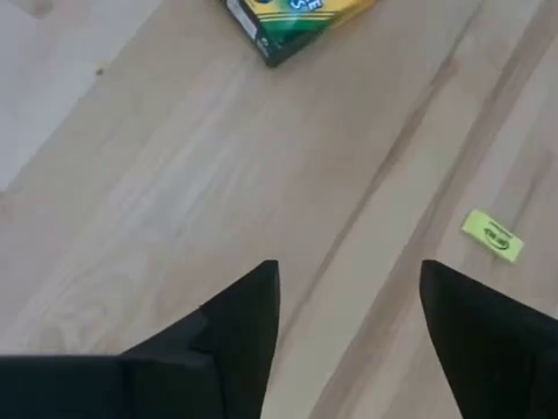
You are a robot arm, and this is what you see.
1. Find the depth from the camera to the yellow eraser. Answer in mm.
289
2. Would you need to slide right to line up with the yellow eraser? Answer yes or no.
Yes.
